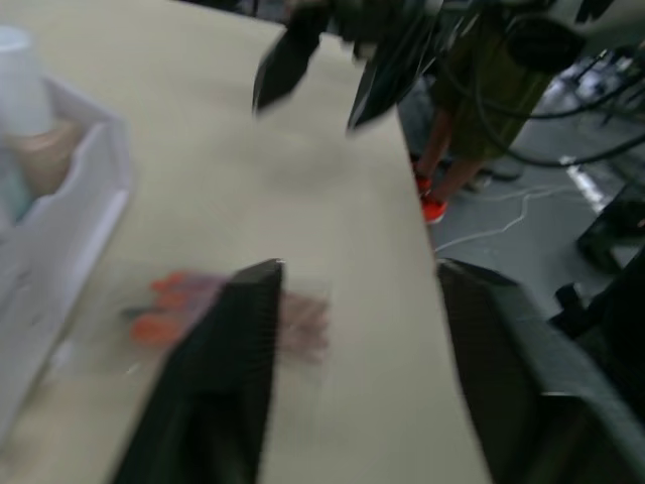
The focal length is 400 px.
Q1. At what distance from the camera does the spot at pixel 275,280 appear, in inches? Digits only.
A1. 3.4

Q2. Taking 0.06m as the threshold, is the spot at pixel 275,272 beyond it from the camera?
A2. yes

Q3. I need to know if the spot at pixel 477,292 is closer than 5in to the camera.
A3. yes

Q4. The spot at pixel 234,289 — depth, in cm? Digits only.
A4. 7.6

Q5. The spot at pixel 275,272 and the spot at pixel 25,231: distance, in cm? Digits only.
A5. 14.5

